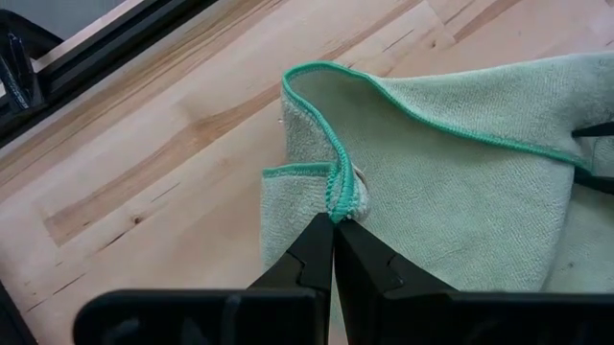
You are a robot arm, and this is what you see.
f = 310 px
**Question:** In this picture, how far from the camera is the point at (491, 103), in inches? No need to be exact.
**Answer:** 8 in

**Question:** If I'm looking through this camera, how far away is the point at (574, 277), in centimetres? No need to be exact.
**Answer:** 22 cm

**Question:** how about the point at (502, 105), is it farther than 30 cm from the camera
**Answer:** no

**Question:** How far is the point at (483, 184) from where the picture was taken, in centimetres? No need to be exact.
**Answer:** 22 cm

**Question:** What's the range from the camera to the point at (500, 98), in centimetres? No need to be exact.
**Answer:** 21 cm

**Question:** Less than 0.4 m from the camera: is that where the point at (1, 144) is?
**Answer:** yes

